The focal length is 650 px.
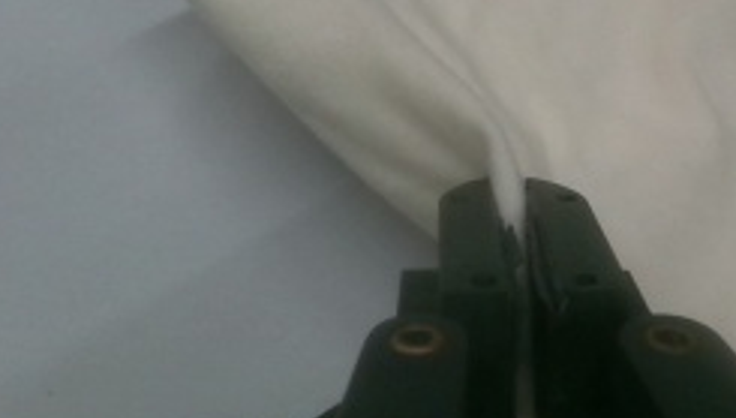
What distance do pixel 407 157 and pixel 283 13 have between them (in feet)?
0.103

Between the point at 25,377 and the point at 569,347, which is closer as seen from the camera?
the point at 569,347

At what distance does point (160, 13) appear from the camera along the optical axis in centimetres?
15.3

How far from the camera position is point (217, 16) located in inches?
4.42

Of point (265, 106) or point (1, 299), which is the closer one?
point (1, 299)

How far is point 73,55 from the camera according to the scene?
0.476 ft

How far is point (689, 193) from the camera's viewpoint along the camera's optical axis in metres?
0.122

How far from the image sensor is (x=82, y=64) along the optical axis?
14.4 cm

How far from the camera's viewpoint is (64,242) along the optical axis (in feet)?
0.411

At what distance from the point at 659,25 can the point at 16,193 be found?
145 mm

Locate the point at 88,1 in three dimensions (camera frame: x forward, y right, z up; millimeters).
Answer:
(152, -62, 46)

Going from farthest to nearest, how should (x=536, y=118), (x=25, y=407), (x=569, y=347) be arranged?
(x=536, y=118) > (x=25, y=407) > (x=569, y=347)

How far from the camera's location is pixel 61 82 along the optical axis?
14.1cm

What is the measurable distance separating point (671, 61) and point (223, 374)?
11.8 cm

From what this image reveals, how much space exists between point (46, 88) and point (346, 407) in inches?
4.27

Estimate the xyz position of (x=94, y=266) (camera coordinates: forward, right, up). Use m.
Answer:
(0.124, -0.049, -0.010)

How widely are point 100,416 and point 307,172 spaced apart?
5.7 centimetres

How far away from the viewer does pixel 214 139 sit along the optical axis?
139mm

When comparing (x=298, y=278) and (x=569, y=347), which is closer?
(x=569, y=347)

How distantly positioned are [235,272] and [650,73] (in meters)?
0.101

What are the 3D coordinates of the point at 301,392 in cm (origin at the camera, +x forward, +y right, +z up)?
(11.6, -1.1, -3.2)

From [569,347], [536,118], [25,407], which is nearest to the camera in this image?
[569,347]

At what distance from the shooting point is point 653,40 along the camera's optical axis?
0.150 metres
